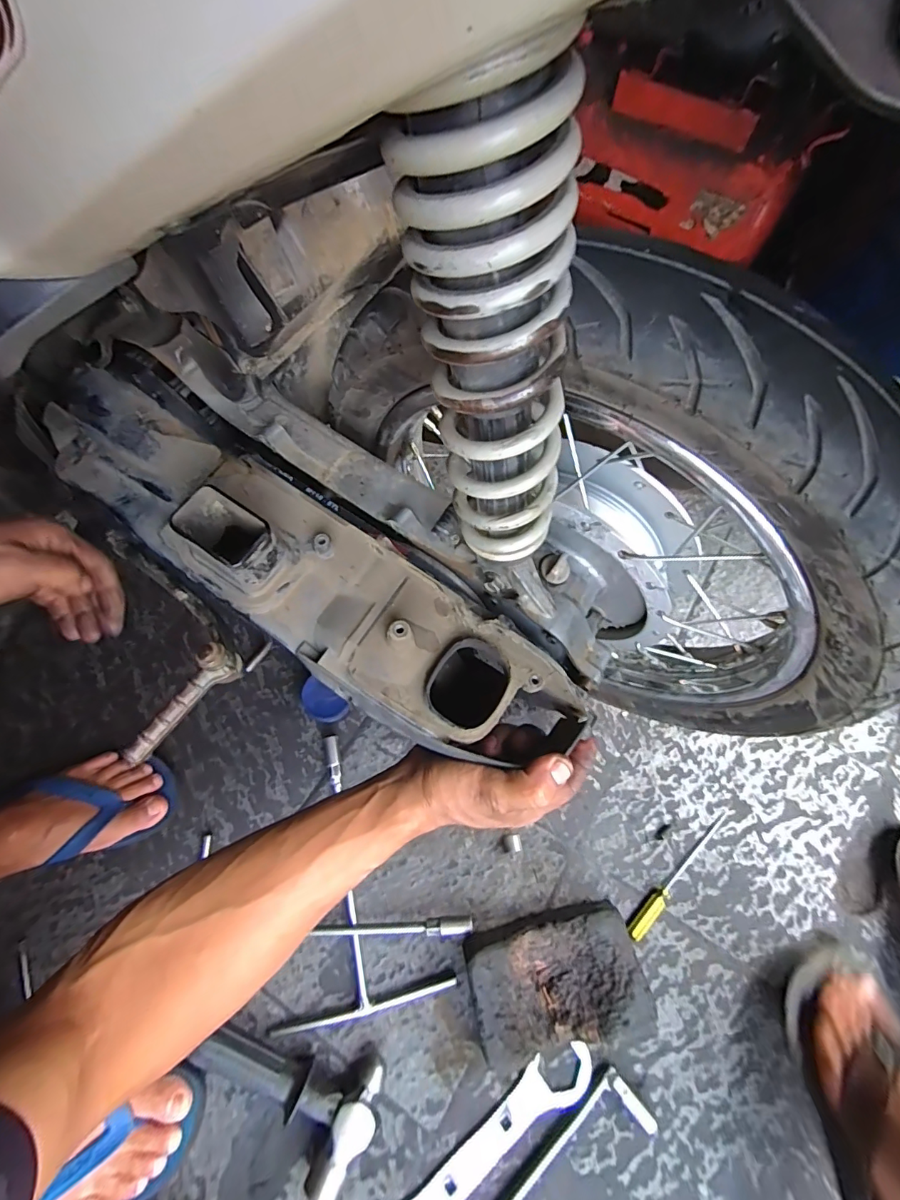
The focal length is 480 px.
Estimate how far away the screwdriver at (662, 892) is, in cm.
57.3
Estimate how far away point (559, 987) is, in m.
0.47
